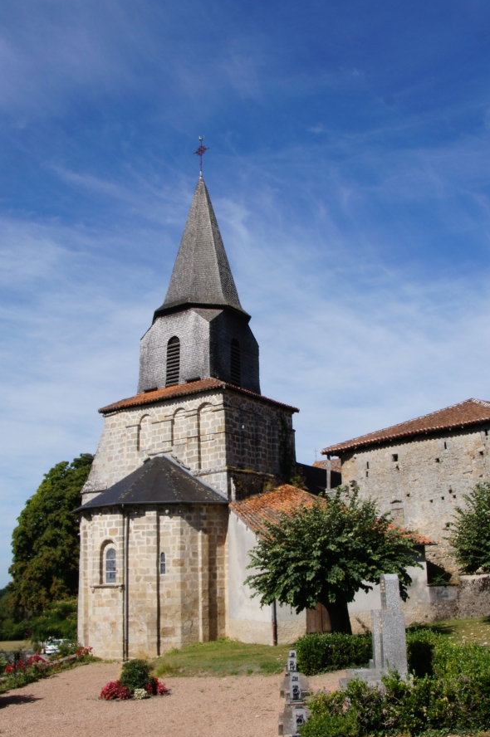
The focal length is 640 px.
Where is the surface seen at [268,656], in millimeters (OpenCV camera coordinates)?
(642, 7836, 16890)

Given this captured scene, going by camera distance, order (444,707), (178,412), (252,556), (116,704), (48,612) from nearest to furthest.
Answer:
(444,707) < (116,704) < (252,556) < (178,412) < (48,612)

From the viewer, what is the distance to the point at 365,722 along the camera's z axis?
850 cm

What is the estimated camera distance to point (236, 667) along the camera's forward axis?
15949mm

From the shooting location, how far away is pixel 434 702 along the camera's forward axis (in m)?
8.40

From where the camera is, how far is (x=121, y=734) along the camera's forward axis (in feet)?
35.7

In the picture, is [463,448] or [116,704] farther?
[463,448]

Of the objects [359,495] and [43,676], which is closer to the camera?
[43,676]

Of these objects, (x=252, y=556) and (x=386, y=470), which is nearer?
(x=252, y=556)

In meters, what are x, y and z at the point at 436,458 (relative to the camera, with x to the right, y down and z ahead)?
(7.22, 3.41, 23.79)

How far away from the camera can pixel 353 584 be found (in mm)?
15401

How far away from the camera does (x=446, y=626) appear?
1866 centimetres

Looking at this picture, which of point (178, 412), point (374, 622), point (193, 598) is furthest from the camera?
point (178, 412)

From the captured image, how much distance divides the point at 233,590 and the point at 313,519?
23.6 feet

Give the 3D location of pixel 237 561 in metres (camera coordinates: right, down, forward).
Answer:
(-0.27, 6.64, 21.54)

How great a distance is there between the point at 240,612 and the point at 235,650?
2.11 m

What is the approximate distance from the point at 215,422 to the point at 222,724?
45.2ft

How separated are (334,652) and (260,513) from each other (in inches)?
320

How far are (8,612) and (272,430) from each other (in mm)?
40910

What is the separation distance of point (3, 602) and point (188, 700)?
56.5 m

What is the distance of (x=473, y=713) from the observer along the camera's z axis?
27.4 ft

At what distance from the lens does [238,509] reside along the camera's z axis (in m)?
22.1

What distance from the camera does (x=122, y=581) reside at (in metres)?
20.9
